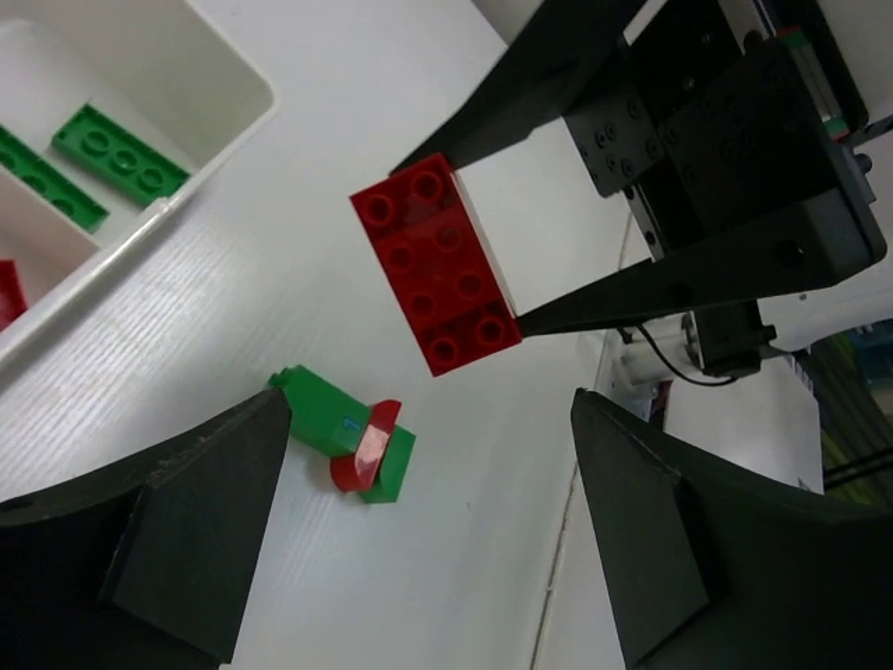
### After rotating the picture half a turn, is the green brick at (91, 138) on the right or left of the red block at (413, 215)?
right

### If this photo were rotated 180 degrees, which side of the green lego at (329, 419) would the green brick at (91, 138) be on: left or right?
right

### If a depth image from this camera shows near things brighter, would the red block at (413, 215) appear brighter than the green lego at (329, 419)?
yes

